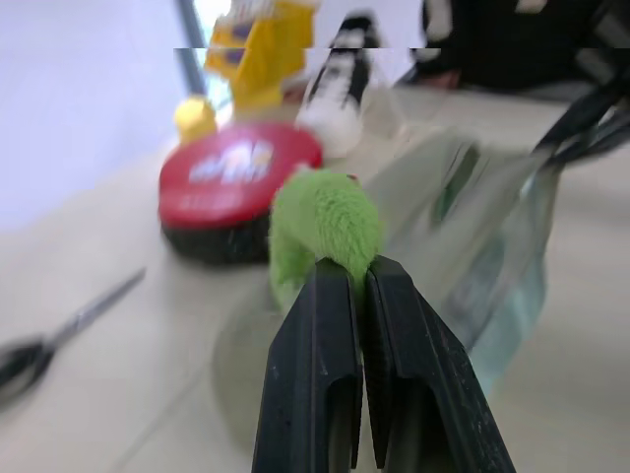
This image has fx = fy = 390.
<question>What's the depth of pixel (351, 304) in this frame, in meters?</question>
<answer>0.07</answer>
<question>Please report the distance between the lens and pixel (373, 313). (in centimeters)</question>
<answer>7</answer>
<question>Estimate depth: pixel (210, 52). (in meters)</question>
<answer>0.69</answer>
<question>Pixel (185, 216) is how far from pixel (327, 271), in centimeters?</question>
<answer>29</answer>
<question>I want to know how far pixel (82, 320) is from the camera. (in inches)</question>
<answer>14</answer>
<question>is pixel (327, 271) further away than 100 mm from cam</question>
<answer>no</answer>
